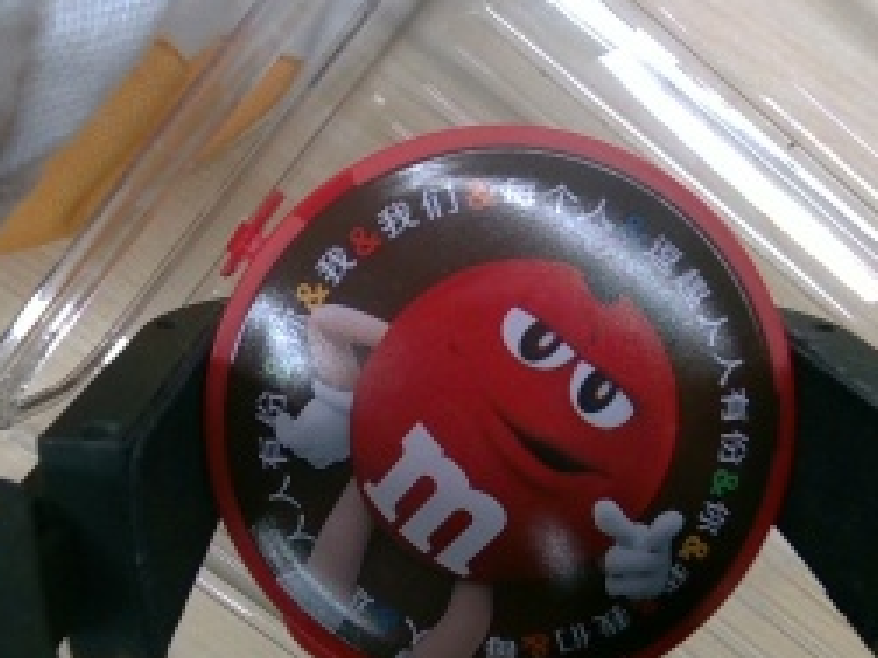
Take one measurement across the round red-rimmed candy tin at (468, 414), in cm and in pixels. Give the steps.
Real size ≈ 5.7 cm
Edge pixels: (208, 414), (788, 414)
Size in the image = 788 - 208 = 580 px
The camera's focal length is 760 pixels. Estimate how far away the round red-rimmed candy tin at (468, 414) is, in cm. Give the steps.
Depth = focal length · real size / size in the image = 760 · 5.7 / 580 = 7.5 cm
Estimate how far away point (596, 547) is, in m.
0.074
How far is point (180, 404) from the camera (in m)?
0.075
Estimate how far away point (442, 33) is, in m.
0.157
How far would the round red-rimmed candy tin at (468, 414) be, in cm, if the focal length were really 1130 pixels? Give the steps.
Depth = focal length · real size / size in the image = 1130 · 5.7 / 580 = 11.1 cm
